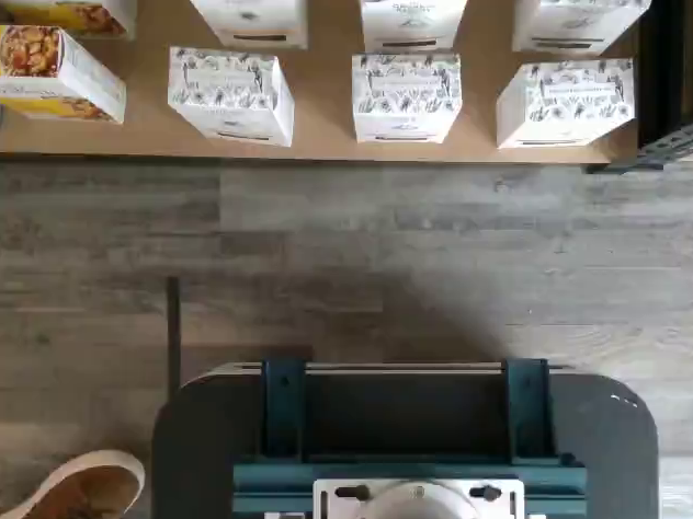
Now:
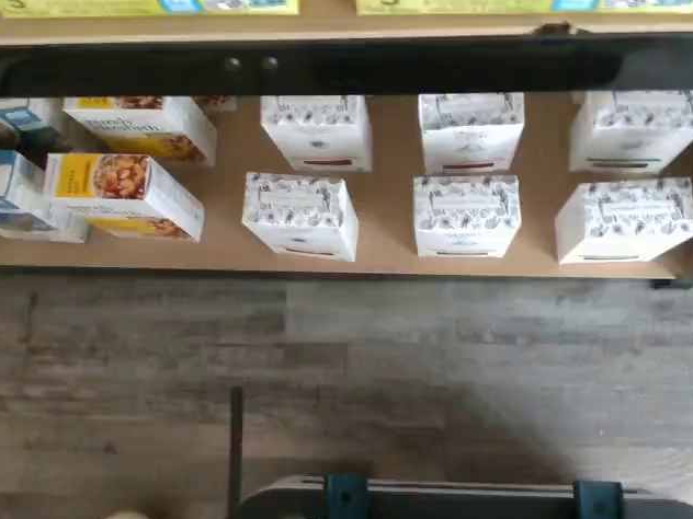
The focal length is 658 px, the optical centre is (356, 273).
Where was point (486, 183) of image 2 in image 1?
[427, 63]
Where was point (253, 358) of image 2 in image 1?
[188, 247]
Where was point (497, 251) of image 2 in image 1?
[437, 136]
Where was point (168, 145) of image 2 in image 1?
[81, 15]
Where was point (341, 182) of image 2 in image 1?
[274, 59]
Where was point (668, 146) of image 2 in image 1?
[611, 25]
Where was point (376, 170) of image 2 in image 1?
[312, 47]
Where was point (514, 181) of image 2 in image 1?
[457, 60]
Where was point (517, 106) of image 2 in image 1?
out of view
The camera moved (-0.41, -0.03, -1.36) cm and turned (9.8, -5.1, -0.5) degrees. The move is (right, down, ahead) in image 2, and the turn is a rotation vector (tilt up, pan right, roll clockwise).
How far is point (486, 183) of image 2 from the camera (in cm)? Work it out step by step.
Same point in image 1: (427, 63)
Lens distortion: small
Corrected for the turn = (427, 63) rotated by (-9.8, 5.1, 0.5) degrees = (485, 181)
Parallax in y = 181 − 183 = -2 px, too small to triangulate
Depth ≈ 77.9 cm
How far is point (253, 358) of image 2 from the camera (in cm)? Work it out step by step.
Same point in image 1: (188, 247)
Lens distortion: small
Corrected for the turn = (188, 247) rotated by (-9.8, 5.1, 0.5) degrees = (248, 358)
Parallax in x = 248 − 253 = -5 px, too small to triangulate
Depth ≈ 104.0 cm
